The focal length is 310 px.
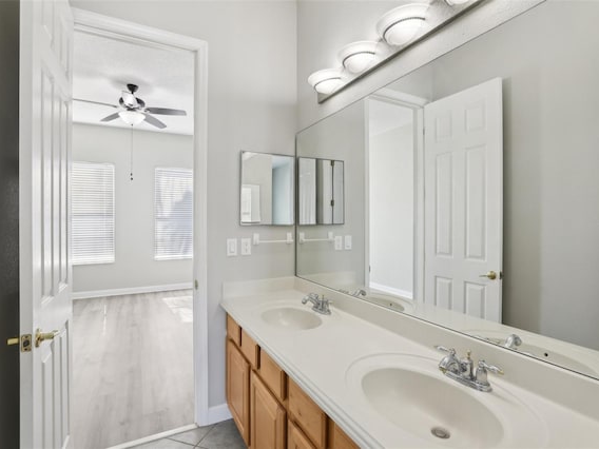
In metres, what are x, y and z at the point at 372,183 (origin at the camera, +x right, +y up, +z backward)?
(0.38, 0.21, -1.64)

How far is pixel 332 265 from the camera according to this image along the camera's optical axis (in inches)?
78.1

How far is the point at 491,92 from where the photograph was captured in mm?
1063

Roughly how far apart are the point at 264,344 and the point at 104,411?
1.64 metres

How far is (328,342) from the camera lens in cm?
133

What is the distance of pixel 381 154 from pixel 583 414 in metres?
1.18

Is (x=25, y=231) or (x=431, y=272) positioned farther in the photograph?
(x=431, y=272)

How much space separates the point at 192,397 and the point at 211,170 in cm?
170

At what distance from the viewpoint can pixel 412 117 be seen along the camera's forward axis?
137 cm

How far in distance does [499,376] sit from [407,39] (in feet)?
4.47

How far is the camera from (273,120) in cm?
226

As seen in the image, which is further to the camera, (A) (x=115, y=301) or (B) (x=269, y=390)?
(A) (x=115, y=301)

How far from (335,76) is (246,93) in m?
0.66

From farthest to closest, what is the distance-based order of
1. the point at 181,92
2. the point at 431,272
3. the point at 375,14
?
1. the point at 181,92
2. the point at 375,14
3. the point at 431,272

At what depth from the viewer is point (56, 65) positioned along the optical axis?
134 cm

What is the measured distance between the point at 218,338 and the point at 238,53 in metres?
1.92

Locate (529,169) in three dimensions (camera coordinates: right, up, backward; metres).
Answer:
(0.71, 0.17, -0.97)

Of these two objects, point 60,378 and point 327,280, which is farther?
point 327,280

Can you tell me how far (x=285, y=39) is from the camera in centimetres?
231

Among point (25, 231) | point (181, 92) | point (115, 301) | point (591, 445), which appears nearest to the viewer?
point (591, 445)

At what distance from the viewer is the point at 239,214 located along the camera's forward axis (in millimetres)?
2136

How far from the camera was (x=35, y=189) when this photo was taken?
1.03 metres

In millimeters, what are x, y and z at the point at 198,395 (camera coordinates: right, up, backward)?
(-645, -1098, -2016)
